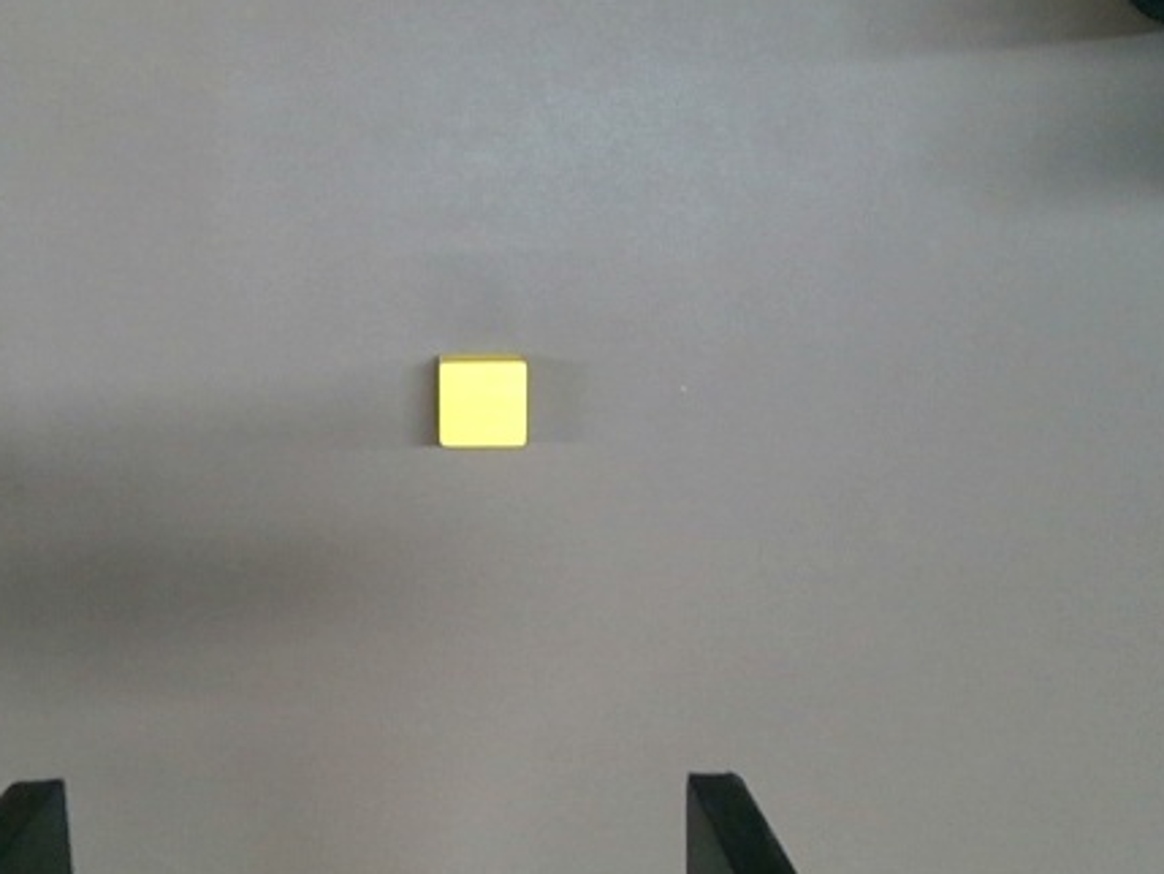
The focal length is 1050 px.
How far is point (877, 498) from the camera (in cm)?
67.6
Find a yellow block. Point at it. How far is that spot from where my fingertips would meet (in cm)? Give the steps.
Where the fingertips would meet: at (379, 796), depth ≈ 16.4 cm
Yellow block: at (481, 389), depth ≈ 61.6 cm
Ahead = object depth - fingertip depth = 61.6 - 16.4 = 45.2 cm
Right of the fingertips ≈ 3.0 cm
Down from the fingertips ≈ -7.4 cm
Straight-line distance = √(ahead² + right² + down²) = √(45.2² + 3.0² + (-7.4)²) = 45.9 cm
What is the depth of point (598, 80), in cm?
63.2
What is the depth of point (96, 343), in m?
0.653
